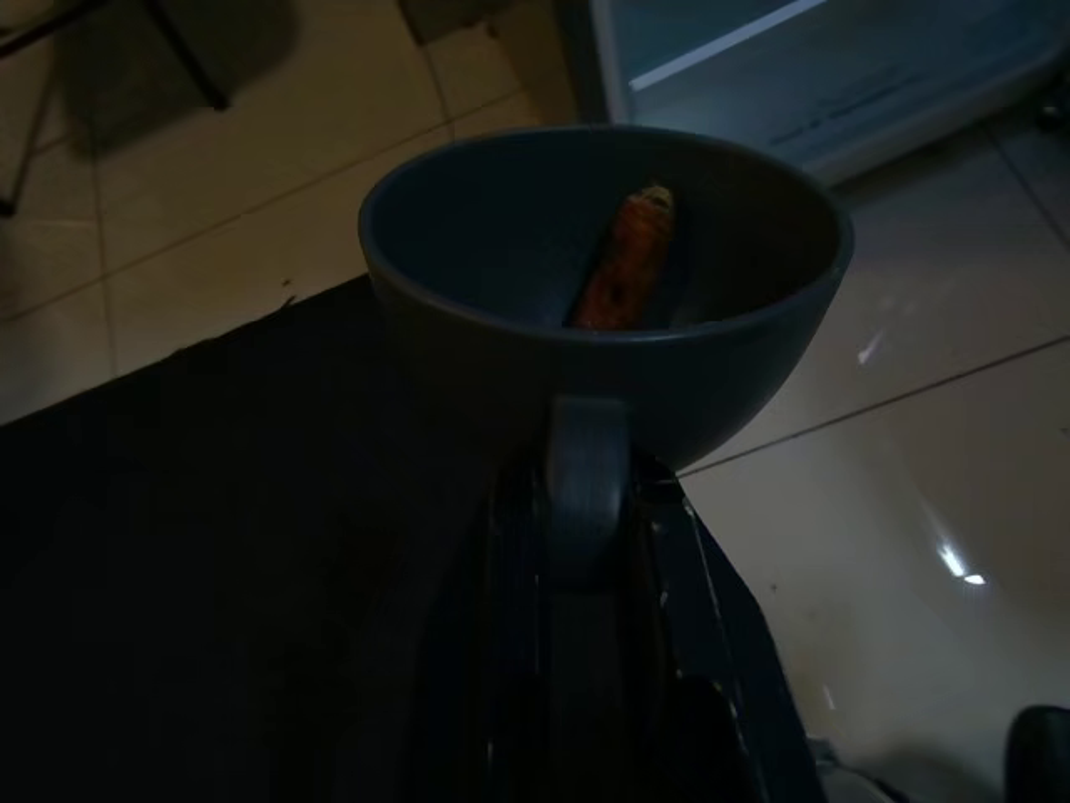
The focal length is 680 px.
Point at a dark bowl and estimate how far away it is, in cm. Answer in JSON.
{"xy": [480, 233], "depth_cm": 16.8}
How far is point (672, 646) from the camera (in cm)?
6.6
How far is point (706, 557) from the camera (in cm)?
7.7
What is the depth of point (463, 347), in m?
0.101
